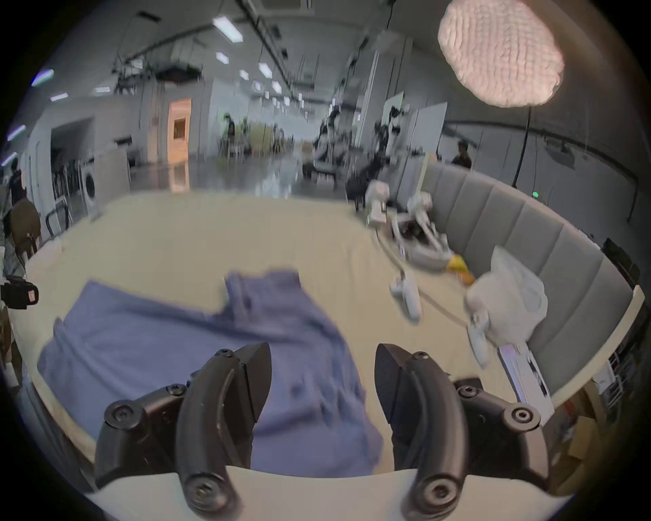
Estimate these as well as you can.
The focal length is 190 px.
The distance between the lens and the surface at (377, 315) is 397mm.
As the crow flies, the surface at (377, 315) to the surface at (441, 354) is 166mm.
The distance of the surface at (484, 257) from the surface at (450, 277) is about 164mm.
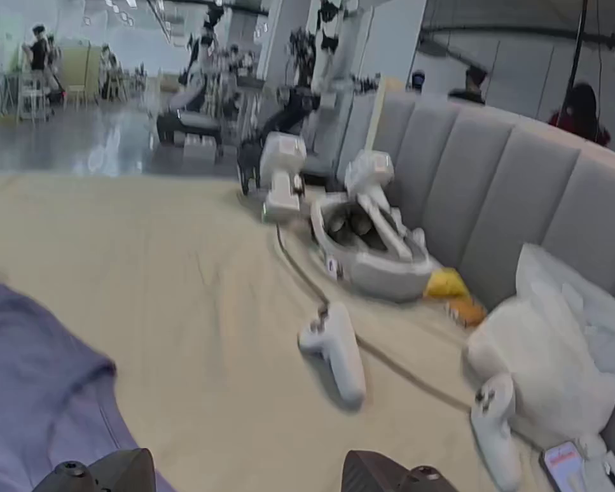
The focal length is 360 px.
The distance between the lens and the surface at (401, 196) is 911mm.
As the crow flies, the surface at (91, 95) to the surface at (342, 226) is 6399mm.
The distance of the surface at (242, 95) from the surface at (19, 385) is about 4047mm.
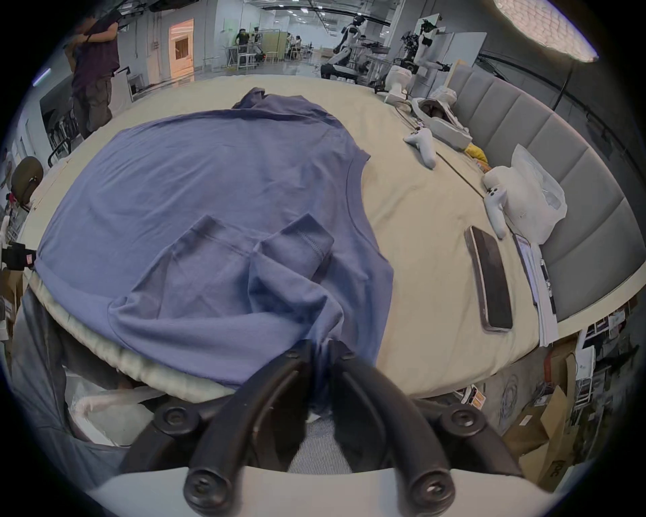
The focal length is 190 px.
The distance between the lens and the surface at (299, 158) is 249mm.
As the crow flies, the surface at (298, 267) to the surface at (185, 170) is 226mm.
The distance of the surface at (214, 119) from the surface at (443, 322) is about 518mm.
